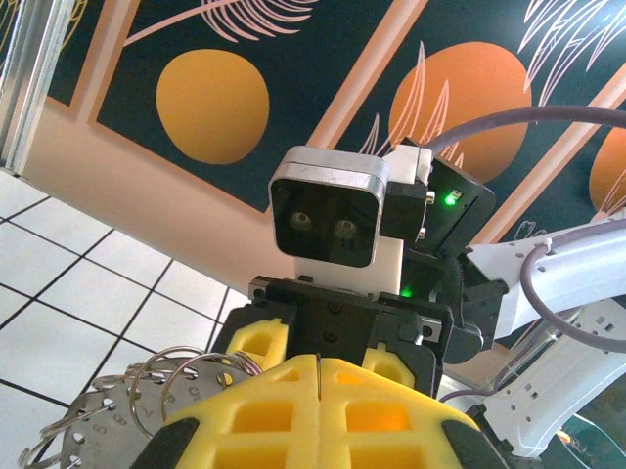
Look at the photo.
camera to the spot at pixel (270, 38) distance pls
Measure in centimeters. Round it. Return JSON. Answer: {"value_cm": 57}
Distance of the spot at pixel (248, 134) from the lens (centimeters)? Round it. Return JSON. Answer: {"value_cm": 63}
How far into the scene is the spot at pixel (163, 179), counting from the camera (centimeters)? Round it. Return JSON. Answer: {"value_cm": 66}
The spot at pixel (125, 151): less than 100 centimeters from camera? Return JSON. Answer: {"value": true}
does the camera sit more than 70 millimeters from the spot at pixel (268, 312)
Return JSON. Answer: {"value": true}
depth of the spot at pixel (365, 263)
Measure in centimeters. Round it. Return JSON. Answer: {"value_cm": 16}
